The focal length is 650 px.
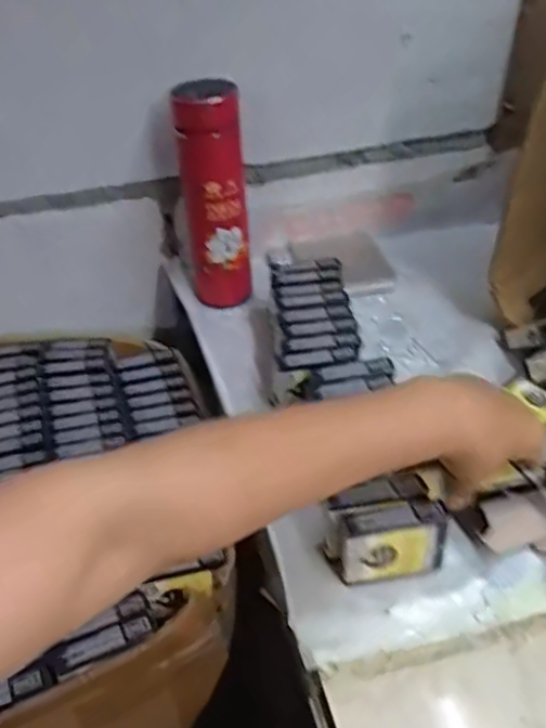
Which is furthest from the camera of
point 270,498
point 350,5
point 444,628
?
point 350,5

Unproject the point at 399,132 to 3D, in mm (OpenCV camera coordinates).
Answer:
(149, -273, 765)

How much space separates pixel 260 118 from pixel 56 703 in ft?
1.966

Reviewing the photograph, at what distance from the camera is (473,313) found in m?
0.711

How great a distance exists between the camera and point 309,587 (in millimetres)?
453

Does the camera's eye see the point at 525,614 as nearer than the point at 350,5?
Yes

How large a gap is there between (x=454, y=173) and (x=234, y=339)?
35.1 cm

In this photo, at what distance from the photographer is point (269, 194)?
2.530 feet

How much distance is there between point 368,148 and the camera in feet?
2.525

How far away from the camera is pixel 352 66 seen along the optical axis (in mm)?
715

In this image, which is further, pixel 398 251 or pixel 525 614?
pixel 398 251

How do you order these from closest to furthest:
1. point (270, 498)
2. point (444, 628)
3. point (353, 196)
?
1. point (270, 498)
2. point (444, 628)
3. point (353, 196)

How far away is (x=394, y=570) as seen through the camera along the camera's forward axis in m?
0.457

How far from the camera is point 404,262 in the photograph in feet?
2.575

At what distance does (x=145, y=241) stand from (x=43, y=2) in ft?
0.853

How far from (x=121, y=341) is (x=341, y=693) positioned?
1.487 ft

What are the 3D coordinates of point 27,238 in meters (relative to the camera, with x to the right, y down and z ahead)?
(-0.266, -0.136, 0.700)

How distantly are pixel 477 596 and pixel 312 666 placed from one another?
0.410ft

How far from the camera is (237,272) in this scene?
0.701 meters

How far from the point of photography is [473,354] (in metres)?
0.658

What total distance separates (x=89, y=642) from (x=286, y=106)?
57.8 cm

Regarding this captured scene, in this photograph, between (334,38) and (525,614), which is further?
(334,38)

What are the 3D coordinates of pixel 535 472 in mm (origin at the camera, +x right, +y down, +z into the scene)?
(211, 87, 520)
